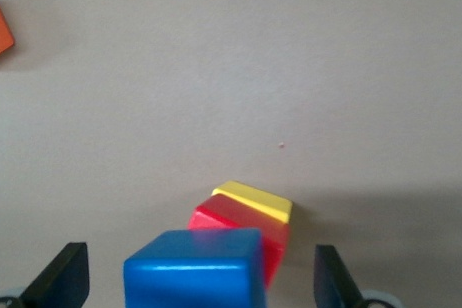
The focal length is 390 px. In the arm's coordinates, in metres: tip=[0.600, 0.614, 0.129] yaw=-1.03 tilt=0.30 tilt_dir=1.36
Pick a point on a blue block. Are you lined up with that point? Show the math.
Blue block: at (196, 288)
Spot straight below the gripper: (206, 255)
Gap right in the image ~ 0.004 m
Gap up in the image ~ -0.005 m
Image right, in the arm's axes = (cos(yaw), sin(yaw)) = (cos(-1.03), sin(-1.03)) = (0.515, -0.857)
Image up, in the arm's axes = (-sin(yaw), cos(yaw)) = (0.857, 0.515)
Move = gap right * image right + gap up * image up = 0.004 * (0.515, -0.857) + (-0.005) * (0.857, 0.515) = (-0.002, -0.006) m
New position = tip + move = (0.600, 0.614) + (-0.002, -0.006) = (0.598, 0.608) m
Distance to move = sqrt((-0.002)**2 + (-0.006)**2) = 0.006 m
Lined up (within 0.02 m)? 0.006 < 0.02, so yes
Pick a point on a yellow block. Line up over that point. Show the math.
Yellow block: at (253, 200)
Spot straight below the gripper: (206, 255)
Gap right in the image ~ 0.006 m
Gap up in the image ~ 0.010 m
Image right, in the arm's axes = (cos(yaw), sin(yaw)) = (cos(-1.03), sin(-1.03)) = (0.515, -0.857)
Image up, in the arm's axes = (-sin(yaw), cos(yaw)) = (0.857, 0.515)
Move = gap right * image right + gap up * image up = 0.006 * (0.515, -0.857) + 0.010 * (0.857, 0.515) = (0.012, 0.000) m
New position = tip + move = (0.600, 0.614) + (0.012, 0.000) = (0.612, 0.614) m
Distance to move = sqrt(0.012**2 + 0.000**2) = 0.012 m
Lined up before the move (within 0.02 m)? 0.012 < 0.02, so yes
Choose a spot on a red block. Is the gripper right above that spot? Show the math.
Red block: at (238, 225)
Spot straight below the gripper: (206, 255)
Gap right in the image ~ 0.007 m
Gap up in the image ~ 0.005 m
Image right, in the arm's axes = (cos(yaw), sin(yaw)) = (cos(-1.03), sin(-1.03)) = (0.515, -0.857)
Image up, in the arm's axes = (-sin(yaw), cos(yaw)) = (0.857, 0.515)
Move = gap right * image right + gap up * image up = 0.007 * (0.515, -0.857) + 0.005 * (0.857, 0.515) = (0.008, -0.003) m
New position = tip + move = (0.600, 0.614) + (0.008, -0.003) = (0.608, 0.611) m
Distance to move = sqrt(0.008**2 + (-0.003)**2) = 0.009 m
Lined up (within 0.02 m)? 0.009 < 0.02, so yes
